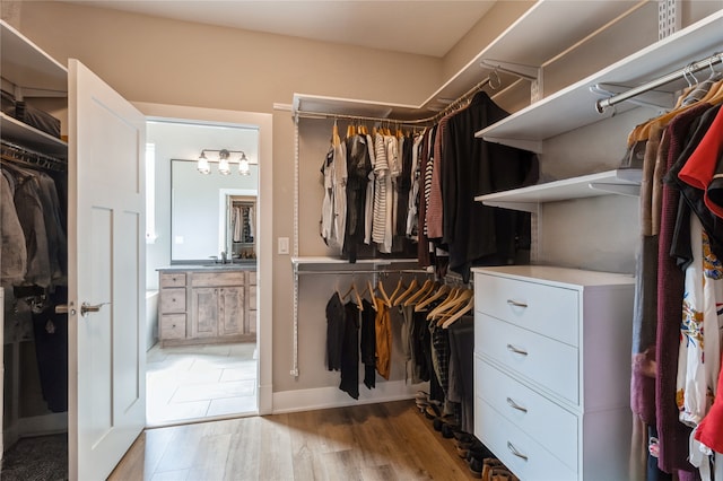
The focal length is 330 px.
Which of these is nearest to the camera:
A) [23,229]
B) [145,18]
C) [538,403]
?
[538,403]

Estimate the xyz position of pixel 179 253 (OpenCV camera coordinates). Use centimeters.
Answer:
(-232, 17, 423)

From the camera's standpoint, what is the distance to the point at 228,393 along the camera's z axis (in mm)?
2664

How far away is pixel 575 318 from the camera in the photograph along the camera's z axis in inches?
40.9

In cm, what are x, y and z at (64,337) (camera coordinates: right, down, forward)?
(-175, 57, 197)

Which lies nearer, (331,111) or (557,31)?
(557,31)

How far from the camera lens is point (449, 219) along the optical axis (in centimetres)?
160

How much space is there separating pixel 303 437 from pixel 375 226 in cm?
139

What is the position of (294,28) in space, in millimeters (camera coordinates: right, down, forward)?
(-463, -1458, 2291)

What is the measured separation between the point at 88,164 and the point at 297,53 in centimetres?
154

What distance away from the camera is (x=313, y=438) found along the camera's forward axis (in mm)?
2049

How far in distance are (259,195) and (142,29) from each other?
50.1 inches

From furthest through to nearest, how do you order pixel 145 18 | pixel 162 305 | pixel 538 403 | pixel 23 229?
pixel 162 305, pixel 145 18, pixel 23 229, pixel 538 403

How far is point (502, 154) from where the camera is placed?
1677mm

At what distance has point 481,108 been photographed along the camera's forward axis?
1683 mm

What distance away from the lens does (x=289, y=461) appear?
1842mm

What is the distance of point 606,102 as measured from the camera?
1.12 m

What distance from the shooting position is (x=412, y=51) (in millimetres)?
2576

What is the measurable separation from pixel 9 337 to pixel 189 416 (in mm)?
1116

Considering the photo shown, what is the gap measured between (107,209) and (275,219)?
0.95 meters

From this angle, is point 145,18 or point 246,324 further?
point 246,324

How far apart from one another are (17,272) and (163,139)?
3.06 m

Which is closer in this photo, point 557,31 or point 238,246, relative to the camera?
point 557,31
